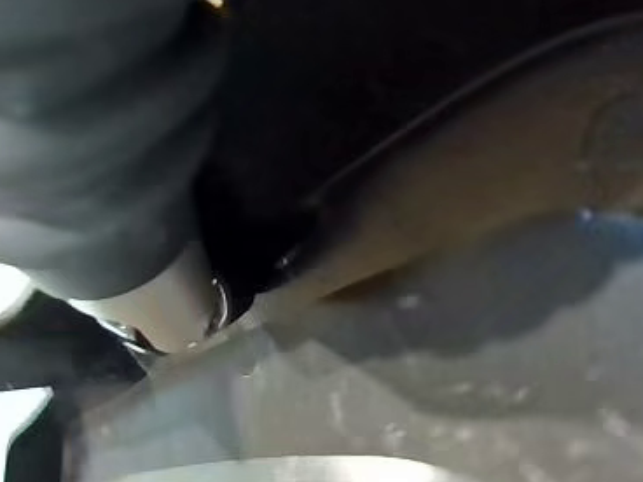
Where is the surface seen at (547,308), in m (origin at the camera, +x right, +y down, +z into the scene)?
(0.053, 0.016, 0.130)

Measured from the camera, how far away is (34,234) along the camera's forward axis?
90mm

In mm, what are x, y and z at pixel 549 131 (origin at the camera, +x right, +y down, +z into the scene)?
(52, -25, 125)

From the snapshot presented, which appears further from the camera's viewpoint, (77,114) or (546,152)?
(546,152)

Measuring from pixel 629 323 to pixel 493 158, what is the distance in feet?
0.157

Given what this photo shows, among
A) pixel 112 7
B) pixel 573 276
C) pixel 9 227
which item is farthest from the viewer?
pixel 573 276

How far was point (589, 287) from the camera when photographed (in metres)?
0.121

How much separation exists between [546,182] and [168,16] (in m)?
0.094

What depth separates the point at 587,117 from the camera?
11.8cm

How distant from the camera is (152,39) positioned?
0.229 ft

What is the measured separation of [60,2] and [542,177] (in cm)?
10.7

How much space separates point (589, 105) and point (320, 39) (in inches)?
2.92

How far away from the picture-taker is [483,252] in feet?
0.478

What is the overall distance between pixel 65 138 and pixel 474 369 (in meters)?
0.123

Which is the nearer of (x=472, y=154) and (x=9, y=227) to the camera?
(x=9, y=227)

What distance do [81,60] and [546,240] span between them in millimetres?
106

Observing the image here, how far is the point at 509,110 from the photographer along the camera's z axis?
131 millimetres

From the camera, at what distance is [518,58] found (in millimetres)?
129

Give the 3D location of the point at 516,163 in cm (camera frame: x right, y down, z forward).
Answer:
(4.7, -1.9, 13.2)

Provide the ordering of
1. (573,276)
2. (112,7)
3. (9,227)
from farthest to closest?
(573,276), (9,227), (112,7)

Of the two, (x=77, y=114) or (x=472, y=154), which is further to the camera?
(x=472, y=154)

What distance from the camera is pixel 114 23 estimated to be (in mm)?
64

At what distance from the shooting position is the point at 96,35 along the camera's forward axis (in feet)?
0.211
